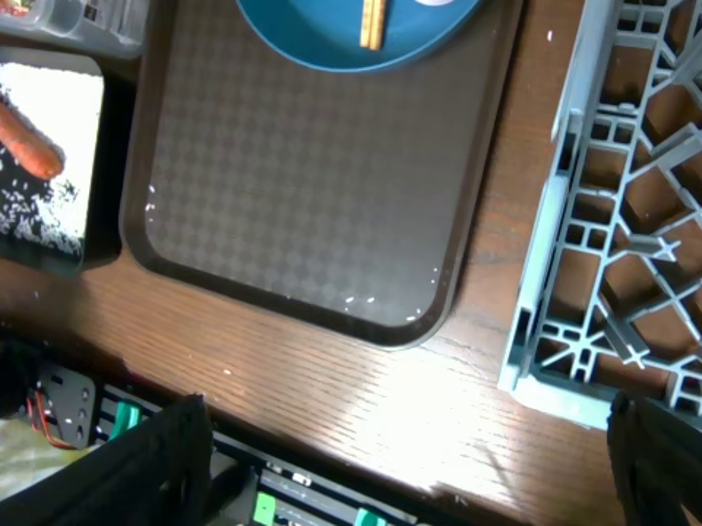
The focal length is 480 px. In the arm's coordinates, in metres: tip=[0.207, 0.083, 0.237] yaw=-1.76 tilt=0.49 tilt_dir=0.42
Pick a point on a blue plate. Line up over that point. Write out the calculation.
Blue plate: at (310, 28)
Where the gripper would land: (503, 300)
Error right in the picture: about -0.144 m
Error up in the picture: about 0.200 m
Picture right, in the arm's axes = (cos(yaw), sin(yaw)) = (cos(-1.76), sin(-1.76)) = (-0.188, -0.982)
Picture up, in the arm's axes = (-sin(yaw), cos(yaw)) = (0.982, -0.188)
Move = error right * picture right + error up * picture up = -0.144 * (-0.188, -0.982) + 0.200 * (0.982, -0.188) = (0.223, 0.104) m
New position = tip + move = (0.207, 0.083) + (0.223, 0.104) = (0.430, 0.187) m
Distance to move = sqrt(0.223^2 + 0.104^2) = 0.246 m
Lined up already (within 0.02 m)? 0.246 >= 0.02, so no
